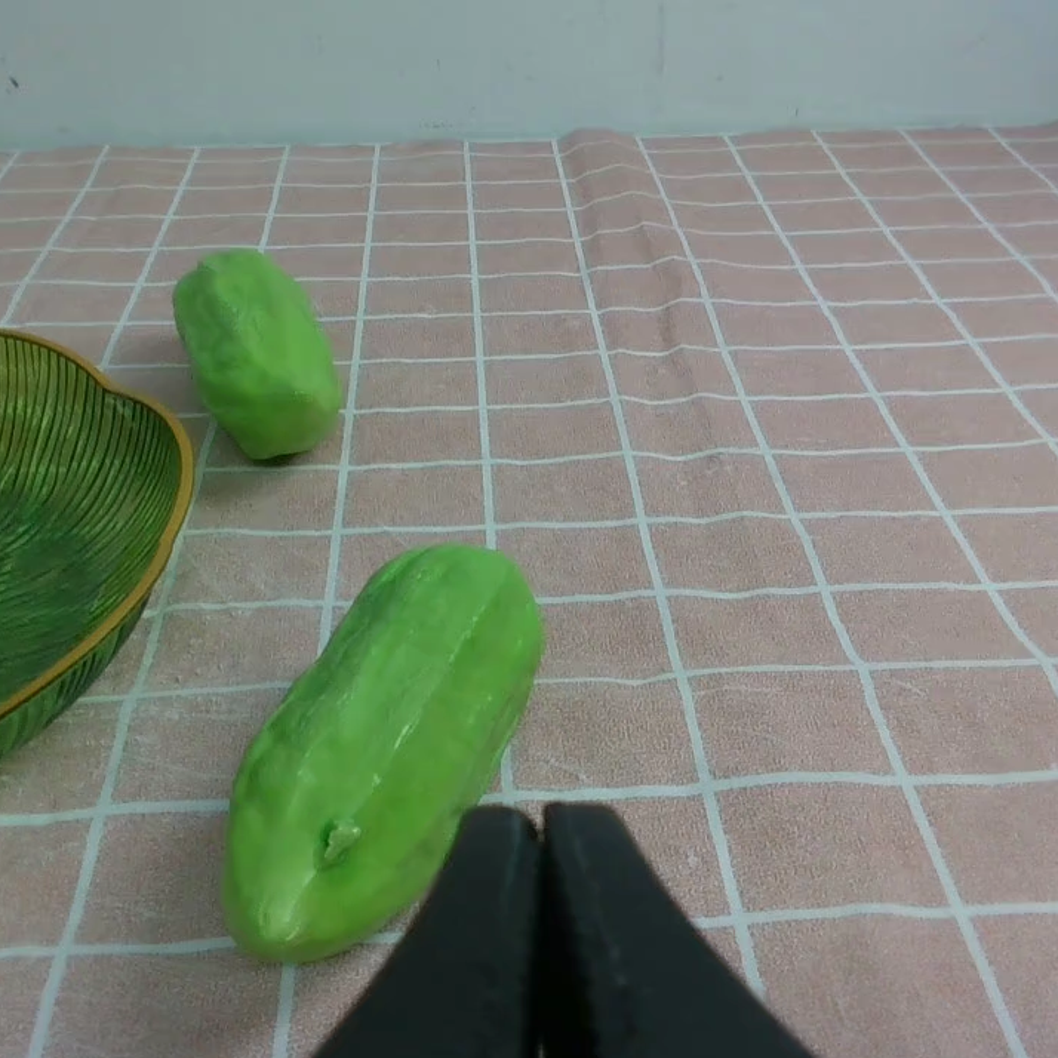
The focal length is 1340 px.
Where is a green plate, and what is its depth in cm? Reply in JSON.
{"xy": [82, 446], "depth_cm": 43.0}
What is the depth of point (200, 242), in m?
0.616
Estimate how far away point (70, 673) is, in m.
0.315
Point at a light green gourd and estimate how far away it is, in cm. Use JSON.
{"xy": [257, 353], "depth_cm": 43.3}
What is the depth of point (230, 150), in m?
0.715
